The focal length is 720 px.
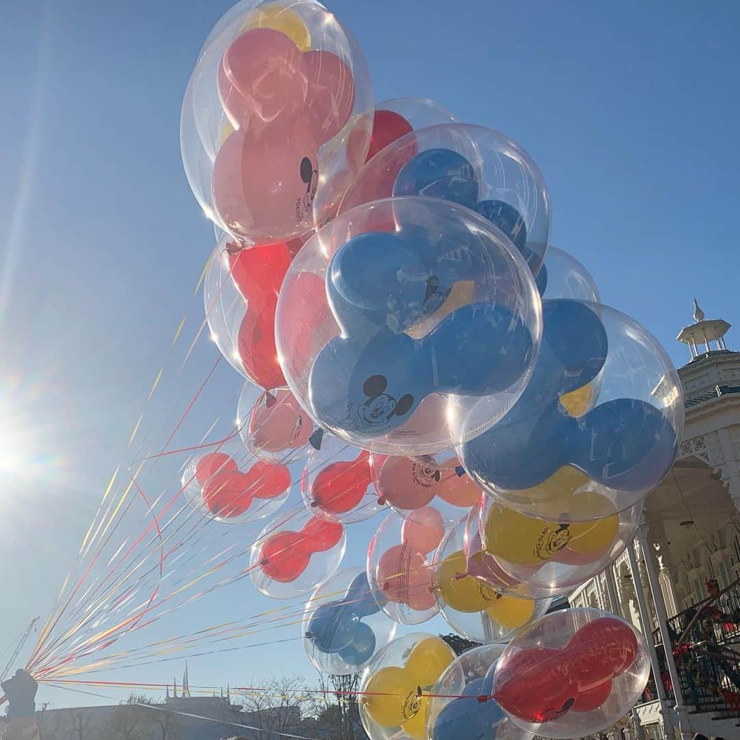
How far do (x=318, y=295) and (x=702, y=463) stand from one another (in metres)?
9.63

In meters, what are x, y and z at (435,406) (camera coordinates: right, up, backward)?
(0.30, -0.17, -3.26)

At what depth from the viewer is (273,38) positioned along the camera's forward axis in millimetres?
3443

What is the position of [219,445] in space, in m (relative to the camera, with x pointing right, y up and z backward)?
(-1.18, -0.59, -5.61)

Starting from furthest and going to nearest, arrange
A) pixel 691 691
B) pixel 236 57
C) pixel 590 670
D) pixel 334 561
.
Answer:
pixel 691 691, pixel 334 561, pixel 590 670, pixel 236 57

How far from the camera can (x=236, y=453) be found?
18.3 ft

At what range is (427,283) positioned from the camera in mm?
2955

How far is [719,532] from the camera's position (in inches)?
561

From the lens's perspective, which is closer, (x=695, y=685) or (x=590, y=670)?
(x=590, y=670)

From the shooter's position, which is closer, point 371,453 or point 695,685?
point 371,453

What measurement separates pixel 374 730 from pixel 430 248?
4.89 m

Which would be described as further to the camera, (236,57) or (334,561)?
(334,561)

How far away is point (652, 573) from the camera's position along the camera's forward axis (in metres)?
10.2

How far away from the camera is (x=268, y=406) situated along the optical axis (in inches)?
187

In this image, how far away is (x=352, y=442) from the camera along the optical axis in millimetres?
3297

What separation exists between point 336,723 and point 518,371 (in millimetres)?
30080

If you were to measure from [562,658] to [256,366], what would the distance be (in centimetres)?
292

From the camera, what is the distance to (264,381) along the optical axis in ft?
14.2

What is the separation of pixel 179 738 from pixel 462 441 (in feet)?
153

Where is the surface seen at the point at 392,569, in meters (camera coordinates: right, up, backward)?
(0.18, -1.59, -5.70)

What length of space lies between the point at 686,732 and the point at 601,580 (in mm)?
6849

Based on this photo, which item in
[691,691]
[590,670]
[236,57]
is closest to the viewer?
[236,57]

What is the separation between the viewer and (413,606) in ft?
19.2
